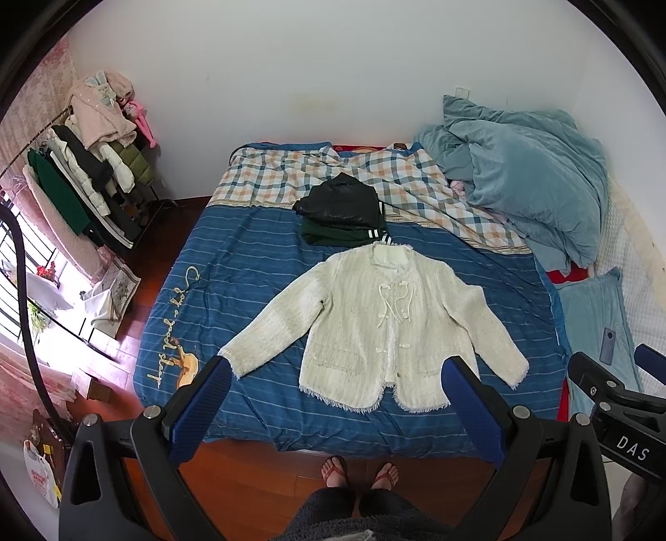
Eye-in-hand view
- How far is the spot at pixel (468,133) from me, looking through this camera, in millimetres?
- Depth: 888 millimetres.
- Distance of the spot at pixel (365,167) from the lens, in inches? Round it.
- The spot at pixel (365,167) sits about 44 inches away.
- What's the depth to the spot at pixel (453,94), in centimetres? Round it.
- The depth is 94 centimetres.
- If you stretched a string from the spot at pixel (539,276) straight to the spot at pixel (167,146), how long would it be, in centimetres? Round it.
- Around 226 centimetres.
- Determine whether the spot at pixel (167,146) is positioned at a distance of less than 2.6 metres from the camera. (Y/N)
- Y
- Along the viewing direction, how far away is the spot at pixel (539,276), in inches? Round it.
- The depth is 32 inches.
